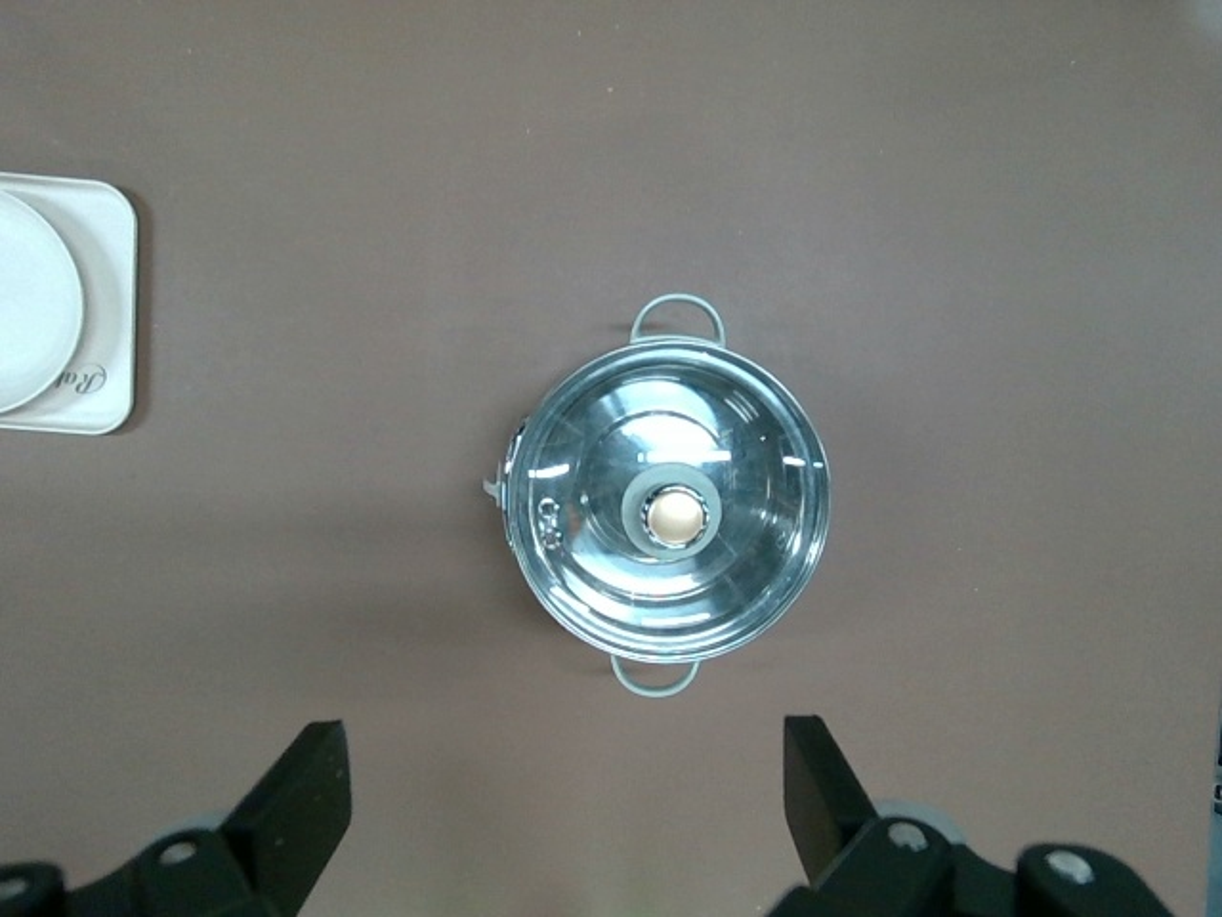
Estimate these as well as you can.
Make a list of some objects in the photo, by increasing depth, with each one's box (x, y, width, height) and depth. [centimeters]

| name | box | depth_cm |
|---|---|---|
| silver metal pot | [485, 294, 344, 403] | 51.8 |
| white kitchen scale | [0, 172, 137, 264] | 64.6 |

